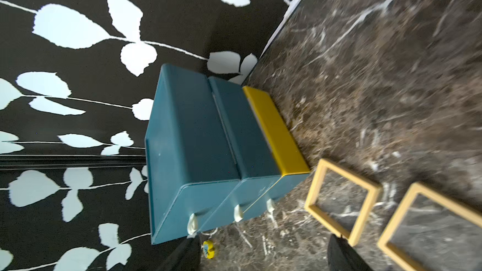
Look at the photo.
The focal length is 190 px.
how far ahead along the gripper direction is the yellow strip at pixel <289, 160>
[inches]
The approach-axis offset between the TCP and the yellow strip at pixel <289, 160> is 8.1 in.
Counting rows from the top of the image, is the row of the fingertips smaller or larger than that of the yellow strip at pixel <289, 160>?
The row number is larger for the fingertips.
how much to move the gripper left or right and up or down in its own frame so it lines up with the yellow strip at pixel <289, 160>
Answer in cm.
In the tool frame, pointing the fingers straight at the yellow strip at pixel <289, 160> calls for a shift of 4.4 cm right and 8.3 cm down.
